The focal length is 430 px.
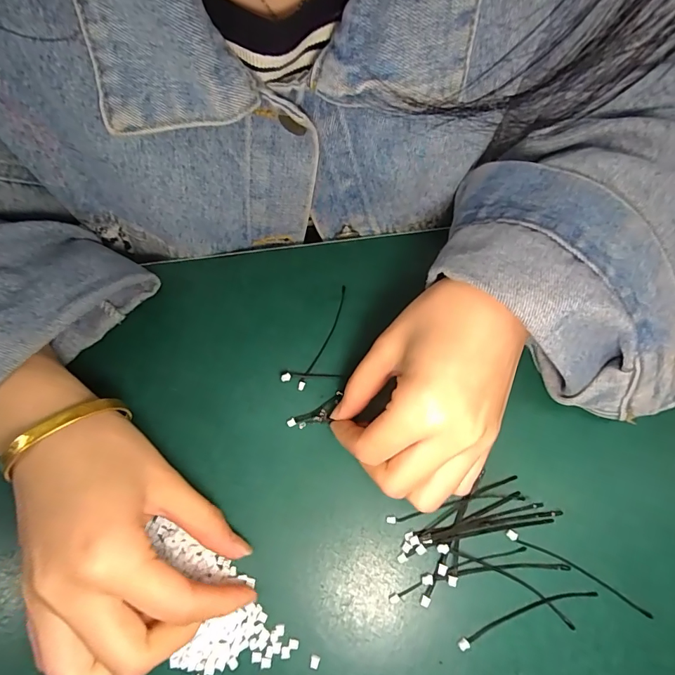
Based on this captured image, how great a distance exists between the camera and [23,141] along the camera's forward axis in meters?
0.225

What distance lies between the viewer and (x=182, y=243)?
276mm

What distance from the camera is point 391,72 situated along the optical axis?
206 mm

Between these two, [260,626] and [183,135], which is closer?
[260,626]

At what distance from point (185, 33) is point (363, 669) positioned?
0.290 metres

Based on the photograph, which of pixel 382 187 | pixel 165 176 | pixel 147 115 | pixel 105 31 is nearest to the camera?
pixel 105 31

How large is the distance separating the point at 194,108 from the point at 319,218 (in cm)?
10.6

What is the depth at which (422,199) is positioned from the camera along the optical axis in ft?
0.906

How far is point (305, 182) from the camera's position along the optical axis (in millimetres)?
262

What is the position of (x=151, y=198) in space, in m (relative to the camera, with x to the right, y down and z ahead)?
(-0.108, -0.081, 0.247)

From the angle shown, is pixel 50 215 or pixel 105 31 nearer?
pixel 105 31

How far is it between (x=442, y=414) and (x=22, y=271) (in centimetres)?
23.3

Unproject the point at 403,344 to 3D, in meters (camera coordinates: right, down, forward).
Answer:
(0.030, 0.003, 0.200)

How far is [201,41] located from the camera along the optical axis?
0.179 m

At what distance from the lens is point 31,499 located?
0.169 meters

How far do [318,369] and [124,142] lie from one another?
0.526 ft

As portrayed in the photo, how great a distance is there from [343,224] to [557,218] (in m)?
0.133

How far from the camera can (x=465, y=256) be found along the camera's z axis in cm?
19.8

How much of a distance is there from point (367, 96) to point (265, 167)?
7.1 centimetres

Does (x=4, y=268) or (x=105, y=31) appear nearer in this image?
(x=105, y=31)

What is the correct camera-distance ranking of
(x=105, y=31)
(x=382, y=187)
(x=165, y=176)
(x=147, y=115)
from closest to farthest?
(x=105, y=31), (x=147, y=115), (x=165, y=176), (x=382, y=187)

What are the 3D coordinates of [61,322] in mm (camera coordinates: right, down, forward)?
(-134, -8, 205)

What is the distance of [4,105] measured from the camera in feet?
0.685
